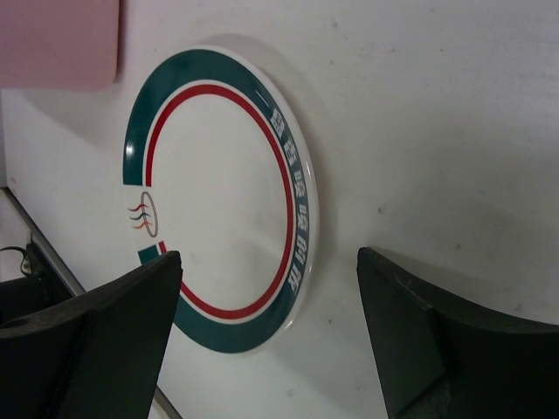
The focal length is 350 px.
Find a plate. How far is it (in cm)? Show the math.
Position in the image: (218, 176)
Edge pixels: (186, 50), (255, 348)
Size in the image = √((255 - 186)² + (348 - 50)²) = 306 px
Physical size ≈ 17.0 cm
Distance from the camera = focal length · physical size / size in the image = 350 · 17.0 / 306 = 19.4 cm
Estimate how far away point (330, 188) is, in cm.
15.8
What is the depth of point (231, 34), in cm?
18.6
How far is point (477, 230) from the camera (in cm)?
11.9
